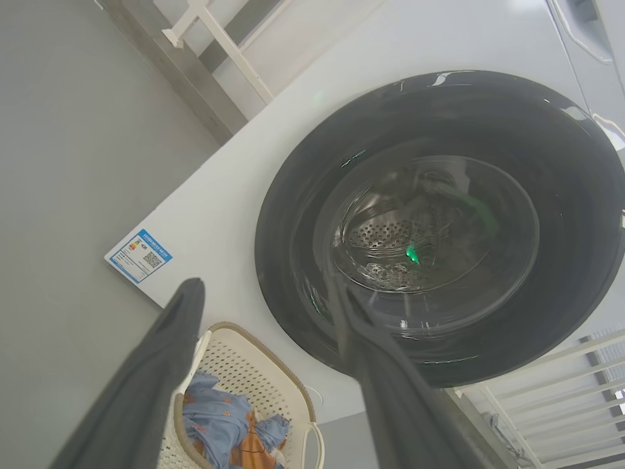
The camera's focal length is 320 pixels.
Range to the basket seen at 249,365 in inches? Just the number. 22.2
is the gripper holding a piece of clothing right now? no, it's empty
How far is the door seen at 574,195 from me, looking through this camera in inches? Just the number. 15.9
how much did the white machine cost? i can't tell the price from a photo.
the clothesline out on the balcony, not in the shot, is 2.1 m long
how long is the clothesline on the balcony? 2.1 m
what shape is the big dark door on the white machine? round
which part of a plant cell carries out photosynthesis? the chloroplast
